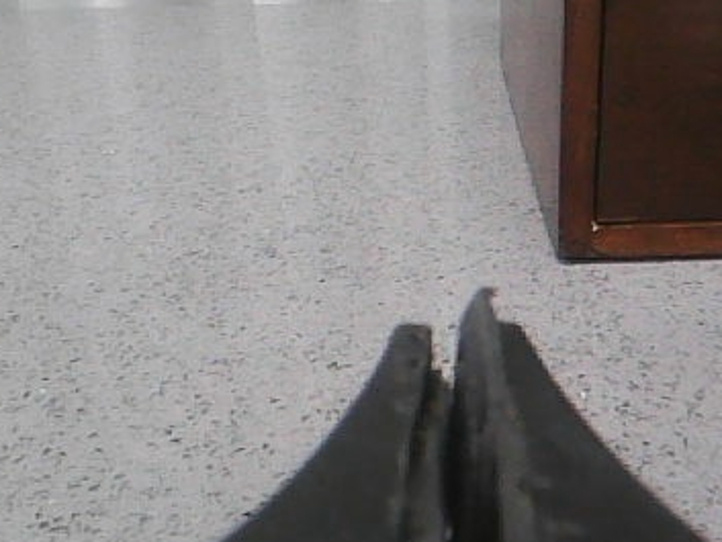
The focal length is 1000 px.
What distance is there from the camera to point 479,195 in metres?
0.406

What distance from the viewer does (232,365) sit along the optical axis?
306 mm

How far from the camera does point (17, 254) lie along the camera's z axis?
383 mm

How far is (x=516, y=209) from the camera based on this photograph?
39.2 cm

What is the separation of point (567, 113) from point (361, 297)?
0.302 ft

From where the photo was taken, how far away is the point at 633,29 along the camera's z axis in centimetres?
30.8

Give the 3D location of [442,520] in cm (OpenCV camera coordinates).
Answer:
(0.7, 2.1, 8.6)

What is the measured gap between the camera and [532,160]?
1.355ft

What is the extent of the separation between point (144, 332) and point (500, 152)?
7.58 inches

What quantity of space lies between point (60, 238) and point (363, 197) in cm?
11.6

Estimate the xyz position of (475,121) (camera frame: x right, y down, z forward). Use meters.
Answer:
(0.056, -0.073, 0.488)

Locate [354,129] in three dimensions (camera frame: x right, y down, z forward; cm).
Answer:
(-0.3, -6.9, 48.8)

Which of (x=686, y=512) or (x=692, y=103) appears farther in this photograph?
(x=692, y=103)

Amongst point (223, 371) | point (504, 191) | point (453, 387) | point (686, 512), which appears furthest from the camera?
point (504, 191)

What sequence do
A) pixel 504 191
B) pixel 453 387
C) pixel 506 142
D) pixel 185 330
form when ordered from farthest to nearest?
pixel 506 142, pixel 504 191, pixel 185 330, pixel 453 387

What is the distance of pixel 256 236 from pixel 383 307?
0.076 m

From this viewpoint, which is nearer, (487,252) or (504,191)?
(487,252)

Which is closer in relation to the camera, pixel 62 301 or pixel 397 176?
pixel 62 301

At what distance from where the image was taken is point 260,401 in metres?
0.289

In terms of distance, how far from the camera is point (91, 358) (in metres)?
0.315

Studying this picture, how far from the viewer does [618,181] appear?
1.095 ft

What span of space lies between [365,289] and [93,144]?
20.3cm

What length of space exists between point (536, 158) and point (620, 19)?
0.097 meters
